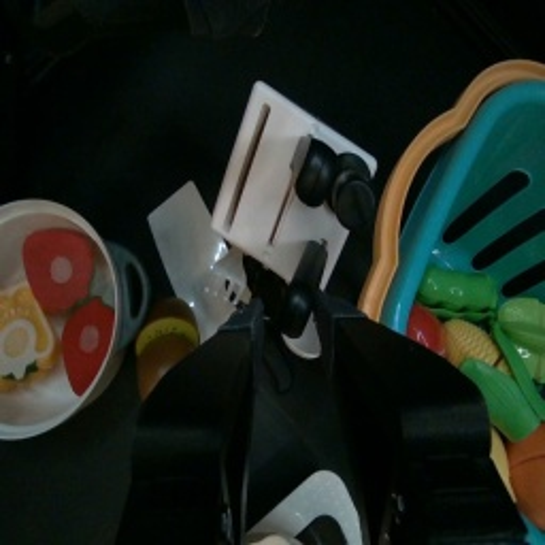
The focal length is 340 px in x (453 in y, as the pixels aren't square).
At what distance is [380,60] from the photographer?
33.5 cm

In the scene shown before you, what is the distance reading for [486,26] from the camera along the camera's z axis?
0.32 metres

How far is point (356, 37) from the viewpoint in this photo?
0.34 m

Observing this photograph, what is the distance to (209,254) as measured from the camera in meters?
0.29

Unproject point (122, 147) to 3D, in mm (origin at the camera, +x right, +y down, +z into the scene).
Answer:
(-139, -88, 310)

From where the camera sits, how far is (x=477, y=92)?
18.1 centimetres

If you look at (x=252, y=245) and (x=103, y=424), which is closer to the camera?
(x=252, y=245)

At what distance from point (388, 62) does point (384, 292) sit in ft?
0.81

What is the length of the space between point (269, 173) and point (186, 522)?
0.433ft

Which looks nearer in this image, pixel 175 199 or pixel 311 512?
pixel 311 512

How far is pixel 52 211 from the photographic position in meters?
0.24

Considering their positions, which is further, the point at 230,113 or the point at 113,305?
the point at 230,113

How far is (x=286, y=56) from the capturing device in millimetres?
333

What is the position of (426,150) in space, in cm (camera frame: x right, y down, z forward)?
(8.2, -4.9, 17.5)

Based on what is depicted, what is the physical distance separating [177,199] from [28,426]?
0.552ft

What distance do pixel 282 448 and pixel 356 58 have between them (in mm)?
286

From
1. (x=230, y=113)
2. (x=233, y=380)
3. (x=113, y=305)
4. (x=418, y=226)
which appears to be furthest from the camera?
(x=230, y=113)

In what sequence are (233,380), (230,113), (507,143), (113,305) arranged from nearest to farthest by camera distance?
1. (233,380)
2. (507,143)
3. (113,305)
4. (230,113)

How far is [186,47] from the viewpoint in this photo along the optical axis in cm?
33.2

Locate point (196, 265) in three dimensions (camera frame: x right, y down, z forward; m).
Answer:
(-0.065, -0.006, 0.289)

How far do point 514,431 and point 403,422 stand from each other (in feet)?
0.74

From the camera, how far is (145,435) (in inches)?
2.79

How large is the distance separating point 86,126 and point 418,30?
339 mm
